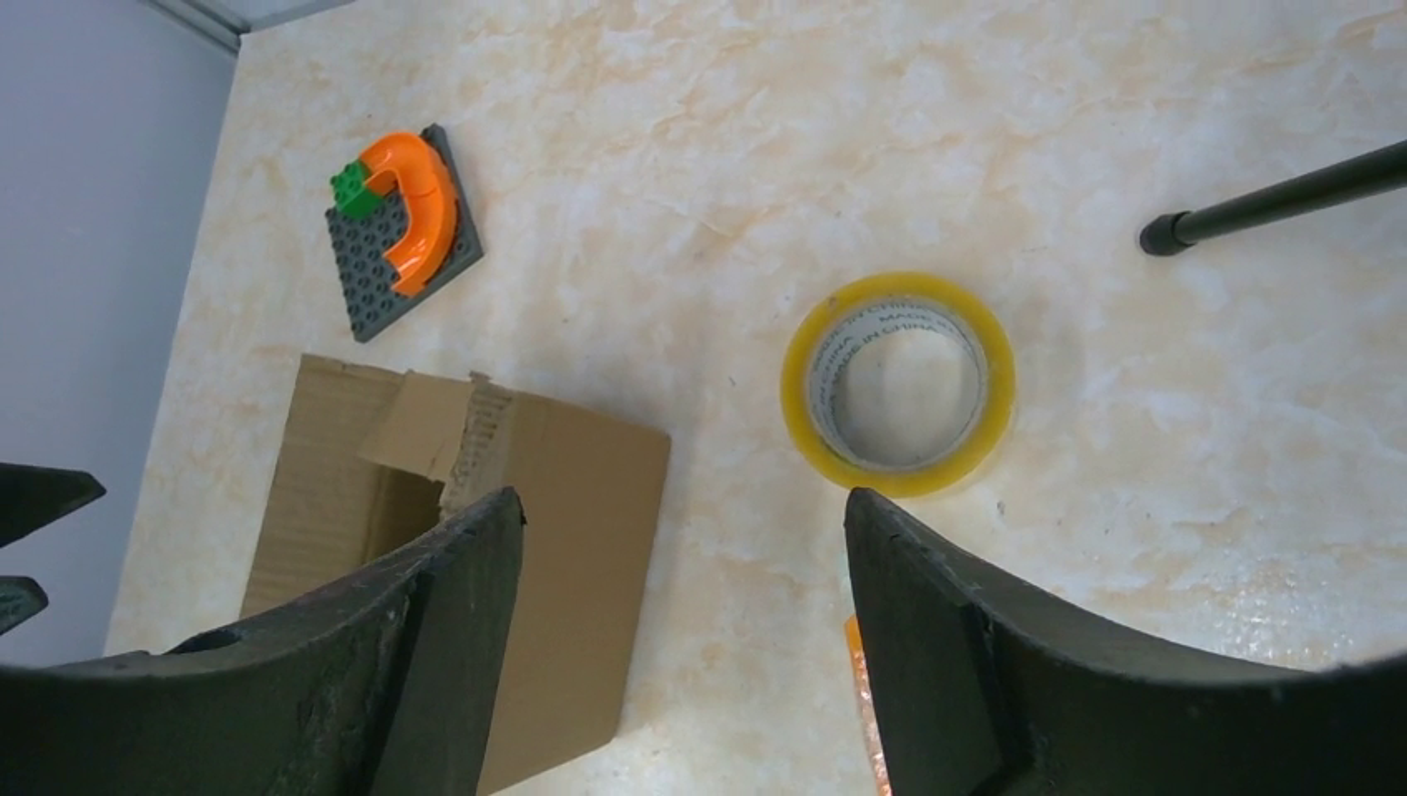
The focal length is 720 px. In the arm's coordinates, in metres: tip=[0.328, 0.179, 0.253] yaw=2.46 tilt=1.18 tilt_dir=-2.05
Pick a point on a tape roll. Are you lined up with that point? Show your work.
Tape roll: pixel (898, 383)
Spot straight below the gripper: (902, 558)
Offset right in the image ≈ 0.005 m
Offset up in the image ≈ 0.089 m
Image right, in the arm's axes = (cos(yaw), sin(yaw)) = (cos(2.46), sin(2.46)) = (-0.777, 0.630)
Image up, in the arm's axes = (-sin(yaw), cos(yaw)) = (-0.630, -0.777)
Move = offset right × image right + offset up × image up = 0.005 × (-0.777, 0.630) + 0.089 × (-0.630, -0.777) = (-0.060, -0.066) m
Target = tip + move = (0.328, 0.179) + (-0.060, -0.066) = (0.268, 0.113) m
Length of the move = √((-0.060)² + (-0.066)²) = 0.089 m
Lined up (within 0.02 m)? 0.089 ≥ 0.02, so no
